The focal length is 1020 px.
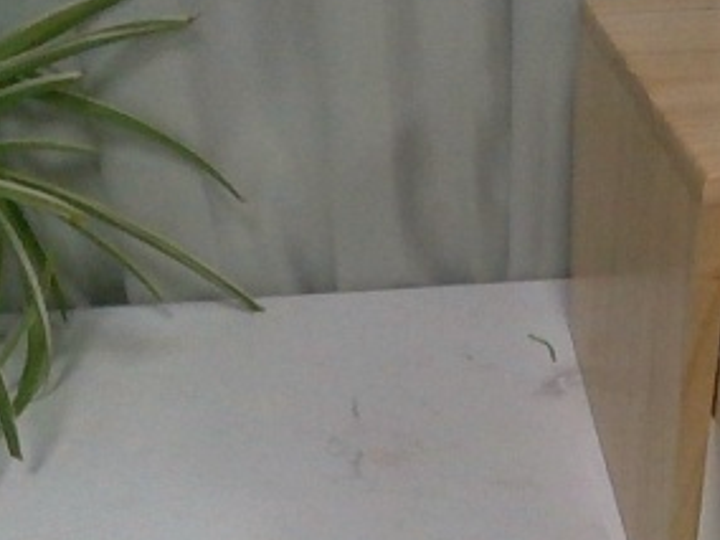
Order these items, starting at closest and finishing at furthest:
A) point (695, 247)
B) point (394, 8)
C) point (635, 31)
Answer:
point (695, 247) → point (635, 31) → point (394, 8)

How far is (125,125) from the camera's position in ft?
2.034

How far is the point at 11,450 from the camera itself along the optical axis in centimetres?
52.3

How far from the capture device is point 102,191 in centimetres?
64.7

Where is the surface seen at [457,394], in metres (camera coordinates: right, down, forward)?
(0.057, 0.072, 0.580)

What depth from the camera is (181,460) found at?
545 millimetres

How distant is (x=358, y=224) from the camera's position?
66.3cm

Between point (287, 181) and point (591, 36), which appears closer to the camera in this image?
point (591, 36)

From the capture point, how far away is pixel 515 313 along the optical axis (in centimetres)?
65.3

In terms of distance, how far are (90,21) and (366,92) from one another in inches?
6.29

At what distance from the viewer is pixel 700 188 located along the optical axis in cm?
31.1

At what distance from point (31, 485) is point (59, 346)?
139 mm

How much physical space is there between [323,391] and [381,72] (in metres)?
0.192

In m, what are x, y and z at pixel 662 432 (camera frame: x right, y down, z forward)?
(0.114, 0.061, 0.371)

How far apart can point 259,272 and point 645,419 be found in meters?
0.338

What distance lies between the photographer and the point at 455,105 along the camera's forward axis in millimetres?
623

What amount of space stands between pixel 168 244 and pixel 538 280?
0.795 ft

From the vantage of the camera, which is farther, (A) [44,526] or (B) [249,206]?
(B) [249,206]

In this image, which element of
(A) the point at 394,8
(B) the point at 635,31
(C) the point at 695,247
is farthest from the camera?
(A) the point at 394,8

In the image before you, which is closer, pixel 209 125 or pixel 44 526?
pixel 44 526

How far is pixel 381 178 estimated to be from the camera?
25.47 inches

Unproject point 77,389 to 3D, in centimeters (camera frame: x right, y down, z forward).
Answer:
(-16.5, 7.1, 61.2)

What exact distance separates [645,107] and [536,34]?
0.702 ft
